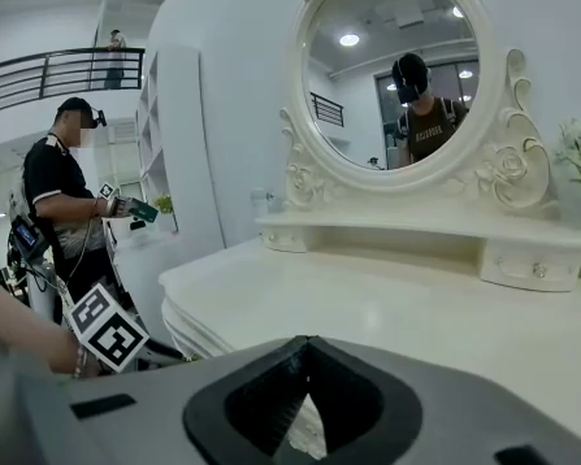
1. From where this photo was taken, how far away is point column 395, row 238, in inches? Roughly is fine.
It's roughly 16 inches from the lens.
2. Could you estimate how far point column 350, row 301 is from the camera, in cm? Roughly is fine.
27 centimeters or so.
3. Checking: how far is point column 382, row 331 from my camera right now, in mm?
Maybe 197 millimeters.
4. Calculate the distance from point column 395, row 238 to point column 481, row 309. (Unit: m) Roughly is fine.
Around 0.25 meters.
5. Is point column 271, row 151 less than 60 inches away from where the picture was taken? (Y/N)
Y
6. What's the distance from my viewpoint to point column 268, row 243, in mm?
Depth: 585 millimeters.
